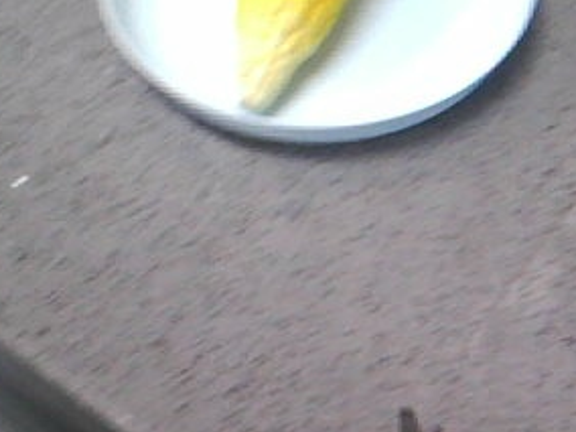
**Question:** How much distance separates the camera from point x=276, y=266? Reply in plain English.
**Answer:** The range from the camera to point x=276, y=266 is 36.5 cm.

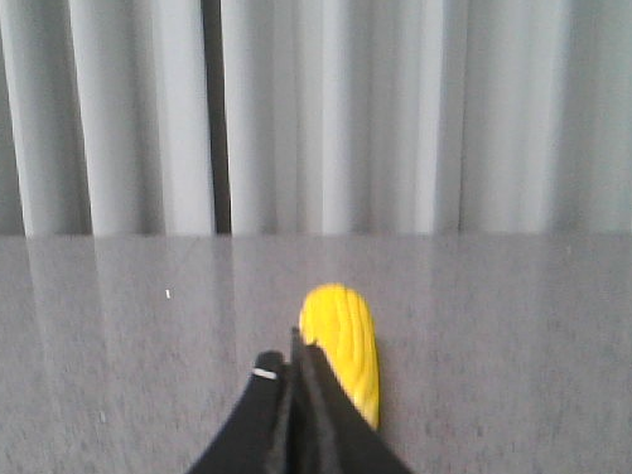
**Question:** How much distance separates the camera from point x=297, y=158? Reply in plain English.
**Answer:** The range from the camera to point x=297, y=158 is 75.3 cm.

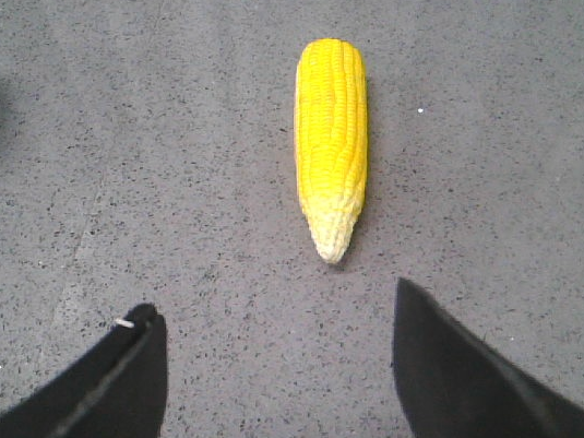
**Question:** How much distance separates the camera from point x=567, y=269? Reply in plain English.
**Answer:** The range from the camera to point x=567, y=269 is 32.4 cm.

